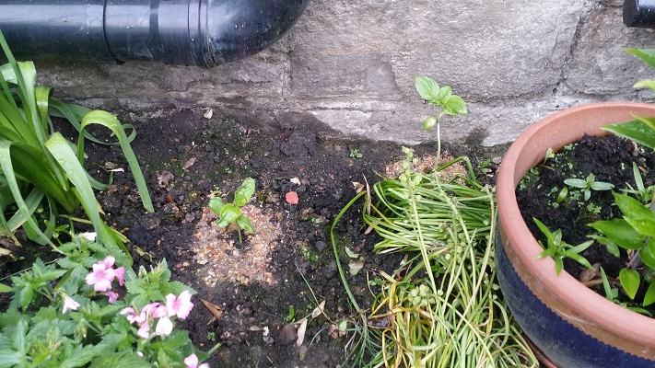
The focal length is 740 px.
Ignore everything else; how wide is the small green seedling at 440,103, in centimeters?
6.2

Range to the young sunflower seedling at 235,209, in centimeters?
103.8

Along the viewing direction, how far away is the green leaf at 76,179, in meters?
0.947

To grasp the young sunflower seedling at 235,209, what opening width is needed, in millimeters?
76

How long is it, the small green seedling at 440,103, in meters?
0.120

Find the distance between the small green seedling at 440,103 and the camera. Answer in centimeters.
102.0

